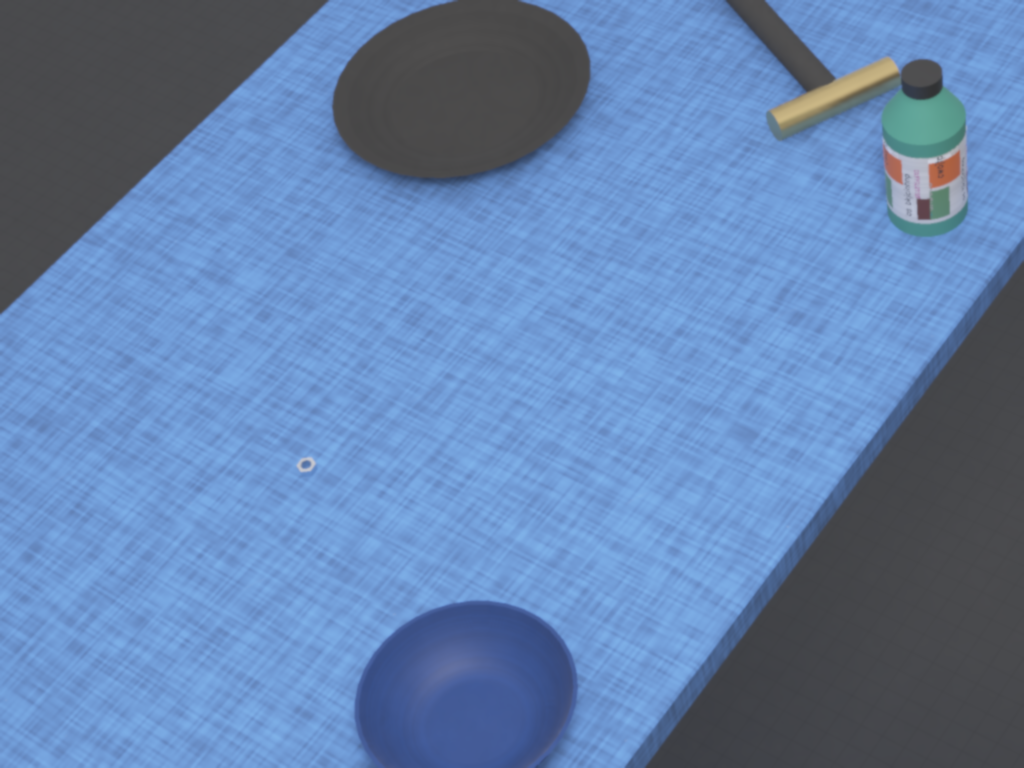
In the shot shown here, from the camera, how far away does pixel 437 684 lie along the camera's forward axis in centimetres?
148.5

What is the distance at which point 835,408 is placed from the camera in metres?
1.58

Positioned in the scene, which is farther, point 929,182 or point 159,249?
point 159,249

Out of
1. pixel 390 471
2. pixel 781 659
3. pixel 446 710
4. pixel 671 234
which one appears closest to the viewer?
pixel 446 710

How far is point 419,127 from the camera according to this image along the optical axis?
185.3cm

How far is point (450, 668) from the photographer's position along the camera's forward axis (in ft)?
4.88

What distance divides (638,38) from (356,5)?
27.1cm

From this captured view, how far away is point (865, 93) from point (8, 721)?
825mm

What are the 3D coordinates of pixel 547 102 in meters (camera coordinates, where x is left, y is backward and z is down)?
(-0.030, -1.839, -0.236)

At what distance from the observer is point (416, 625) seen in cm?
148.2

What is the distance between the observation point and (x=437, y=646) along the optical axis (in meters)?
1.49

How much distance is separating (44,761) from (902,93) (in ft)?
2.54

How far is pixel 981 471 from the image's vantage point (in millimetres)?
2646

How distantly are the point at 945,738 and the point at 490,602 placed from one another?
1.09 m

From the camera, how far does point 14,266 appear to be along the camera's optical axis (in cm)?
317.9

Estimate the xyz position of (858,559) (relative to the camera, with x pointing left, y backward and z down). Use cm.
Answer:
(-41.0, -259.5, 20.8)

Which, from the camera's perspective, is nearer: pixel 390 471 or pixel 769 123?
pixel 390 471
